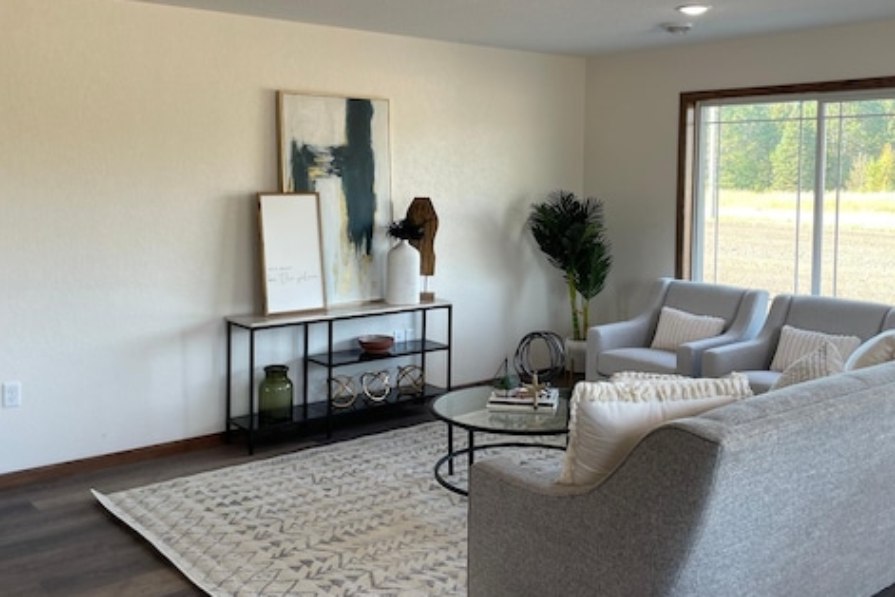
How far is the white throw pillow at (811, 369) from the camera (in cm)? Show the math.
Edge pixels: (770, 389), (843, 365)
Real span: about 25.6 cm
Span in pixels = sqrt((843 - 770)^2 + (389 - 365)^2) = 77 px
Focal length: about 900 px
Depth = focal length * real span / span in pixels = 900 * 25.6 / 77 = 299.2 cm
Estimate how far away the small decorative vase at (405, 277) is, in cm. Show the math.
Edge pixels: (403, 240), (403, 306)
Real span: about 38.5 cm
Span in pixels = 306 - 240 = 66 px
Depth = focal length * real span / span in pixels = 900 * 38.5 / 66 = 525.0 cm
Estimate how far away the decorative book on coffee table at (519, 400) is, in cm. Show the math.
Edge pixels: (488, 397), (559, 399)
Real span: about 31.7 cm
Span in pixels = sqrt((559 - 488)^2 + (399 - 397)^2) = 71 px
Depth = focal length * real span / span in pixels = 900 * 31.7 / 71 = 401.8 cm
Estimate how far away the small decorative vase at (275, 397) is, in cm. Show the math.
Edge pixels: (275, 363), (275, 423)
Real span: about 32.1 cm
Span in pixels = 423 - 363 = 60 px
Depth = focal length * real span / span in pixels = 900 * 32.1 / 60 = 481.5 cm
